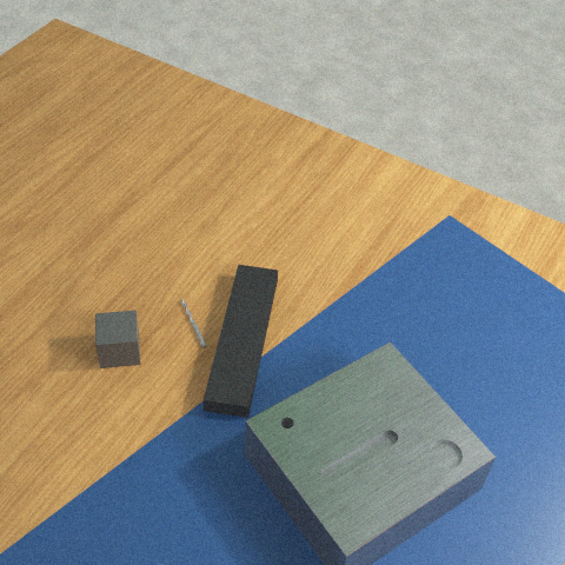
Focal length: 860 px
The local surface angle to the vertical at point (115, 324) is 90 degrees.
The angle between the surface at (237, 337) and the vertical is 90 degrees.
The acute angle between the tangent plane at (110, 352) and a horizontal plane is 90 degrees.
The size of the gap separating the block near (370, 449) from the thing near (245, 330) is 2.5 cm.
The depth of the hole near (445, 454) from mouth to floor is 0.3 cm.
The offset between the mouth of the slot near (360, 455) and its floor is 0.5 cm.
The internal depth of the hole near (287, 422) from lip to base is 1.2 cm.
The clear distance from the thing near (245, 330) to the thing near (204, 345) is 1.0 cm.
